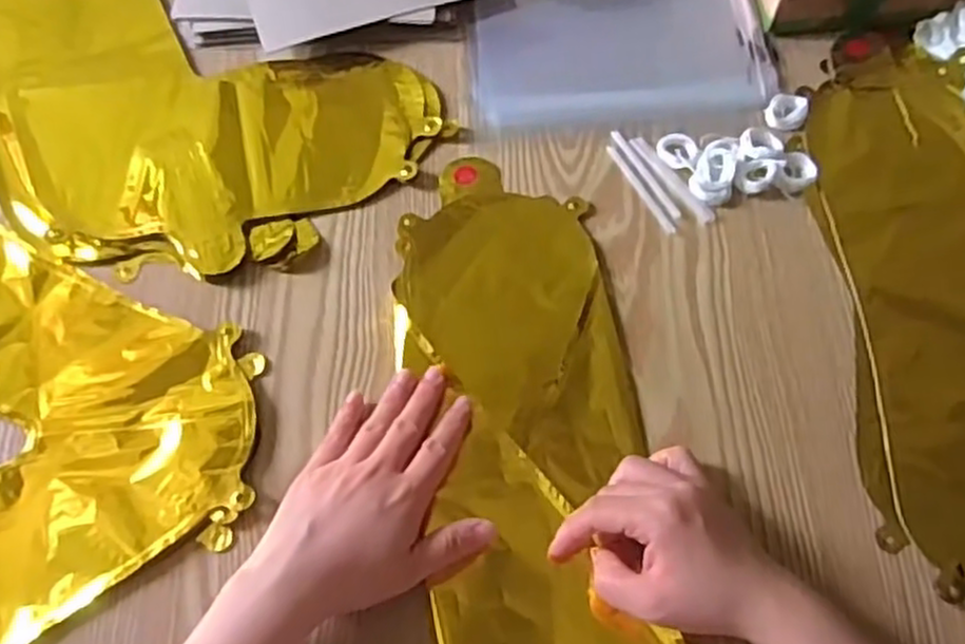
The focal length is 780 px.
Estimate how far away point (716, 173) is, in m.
0.509
